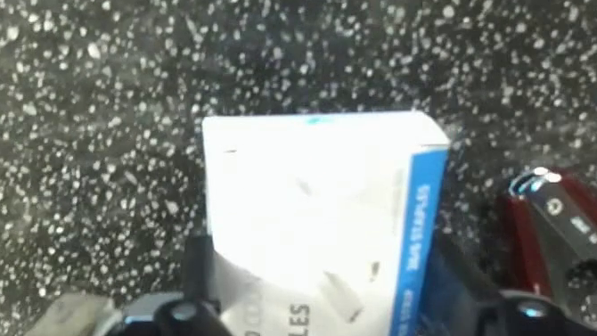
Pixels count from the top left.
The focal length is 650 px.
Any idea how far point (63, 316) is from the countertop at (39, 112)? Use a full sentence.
The segment joining point (63, 316) and the countertop at (39, 112) has a length of 3.5 in.
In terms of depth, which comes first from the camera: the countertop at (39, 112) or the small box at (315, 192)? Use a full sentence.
Of the countertop at (39, 112) and the small box at (315, 192), the one in front from the camera's view is the small box.
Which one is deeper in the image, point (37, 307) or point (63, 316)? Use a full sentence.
As for point (63, 316) and point (37, 307), the farther away is point (37, 307).
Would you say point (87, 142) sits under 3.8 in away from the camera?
No
